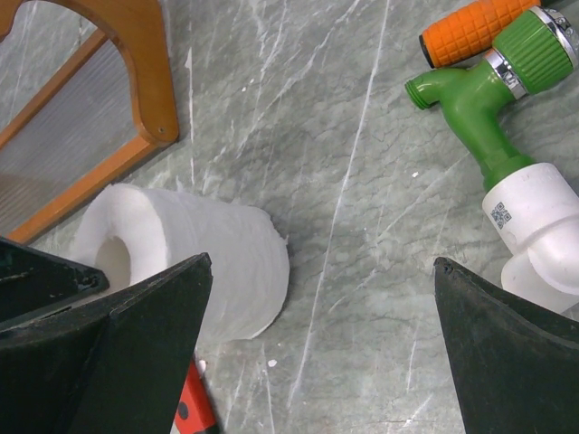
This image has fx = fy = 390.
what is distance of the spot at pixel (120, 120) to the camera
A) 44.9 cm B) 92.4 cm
A
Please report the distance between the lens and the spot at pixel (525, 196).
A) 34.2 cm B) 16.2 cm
B
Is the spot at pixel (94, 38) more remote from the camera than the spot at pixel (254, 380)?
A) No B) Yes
B
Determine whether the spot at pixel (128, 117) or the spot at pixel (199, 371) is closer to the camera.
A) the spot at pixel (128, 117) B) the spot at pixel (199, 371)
B
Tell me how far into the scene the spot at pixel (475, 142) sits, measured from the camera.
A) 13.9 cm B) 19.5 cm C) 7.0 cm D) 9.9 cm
B
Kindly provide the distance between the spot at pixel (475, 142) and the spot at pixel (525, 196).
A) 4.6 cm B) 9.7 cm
A
